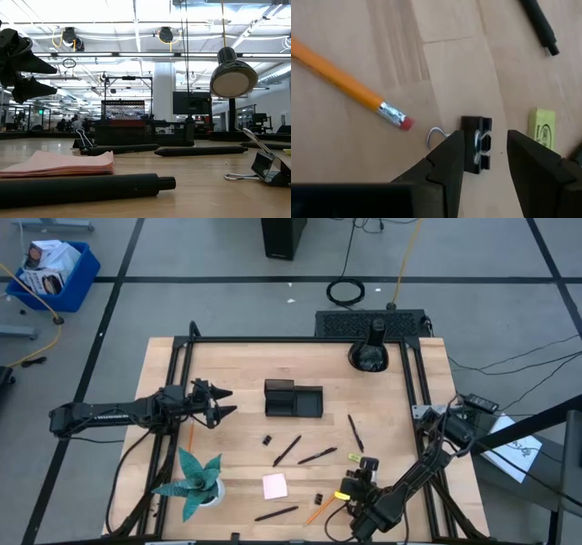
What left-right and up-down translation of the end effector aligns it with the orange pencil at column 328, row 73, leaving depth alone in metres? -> 0.074 meters to the left and 0.032 meters up in the tool frame.
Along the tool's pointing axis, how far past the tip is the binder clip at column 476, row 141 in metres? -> That'd be 0.019 meters.
